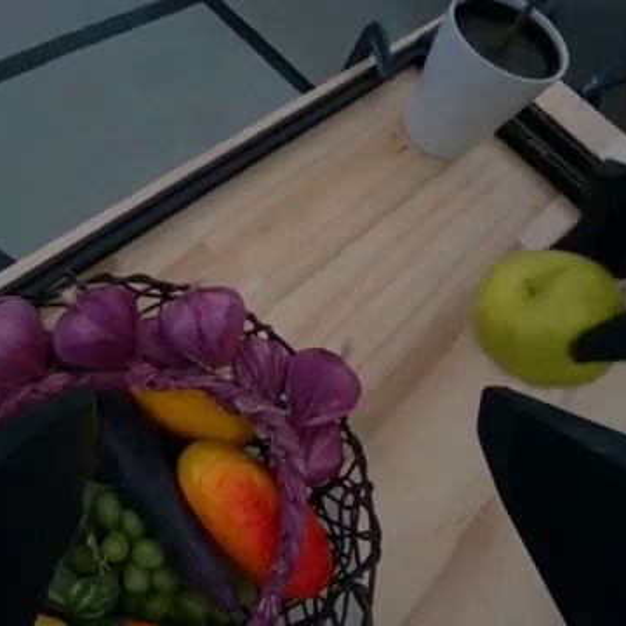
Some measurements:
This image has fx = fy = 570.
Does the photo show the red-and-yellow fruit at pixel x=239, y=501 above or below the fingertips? below
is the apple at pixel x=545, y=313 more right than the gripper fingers yes
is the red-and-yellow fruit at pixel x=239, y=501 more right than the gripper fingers no
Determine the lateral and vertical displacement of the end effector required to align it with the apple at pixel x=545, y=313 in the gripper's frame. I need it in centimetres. right by 14.3cm, then down by 4.1cm
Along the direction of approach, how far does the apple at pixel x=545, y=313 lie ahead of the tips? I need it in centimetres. 17.7cm
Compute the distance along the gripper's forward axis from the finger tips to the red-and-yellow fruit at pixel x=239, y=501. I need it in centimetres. 18.4cm
